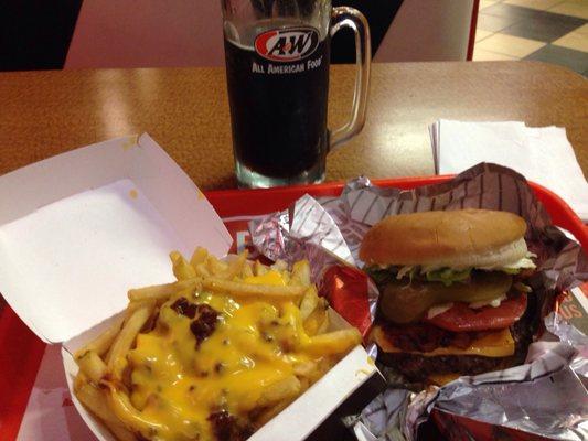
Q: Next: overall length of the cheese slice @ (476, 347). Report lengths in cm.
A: ~8.8 cm
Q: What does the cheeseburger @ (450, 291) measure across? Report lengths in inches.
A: ~4.1 in
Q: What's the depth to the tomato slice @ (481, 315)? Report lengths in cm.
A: ~56.5 cm
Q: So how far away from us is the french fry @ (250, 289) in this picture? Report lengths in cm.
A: ~49.5 cm
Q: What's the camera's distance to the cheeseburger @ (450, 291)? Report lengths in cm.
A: ~56.4 cm
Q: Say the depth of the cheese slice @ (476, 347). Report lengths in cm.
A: ~56.5 cm
